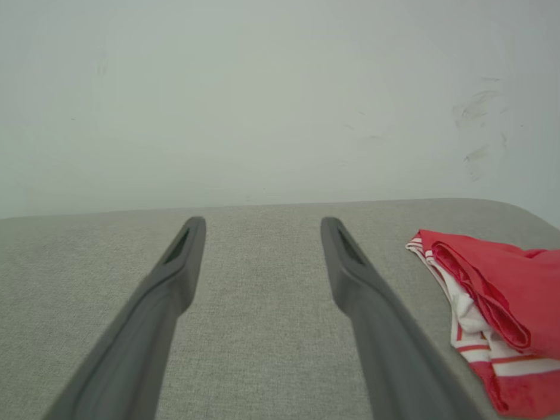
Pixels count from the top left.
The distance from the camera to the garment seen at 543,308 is 8.4 in.
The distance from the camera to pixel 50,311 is 11.1 in.
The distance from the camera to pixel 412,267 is 12.6 in.
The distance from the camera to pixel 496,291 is 9.0 in.
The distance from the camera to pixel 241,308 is 10.8 in.
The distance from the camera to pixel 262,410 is 7.7 in.
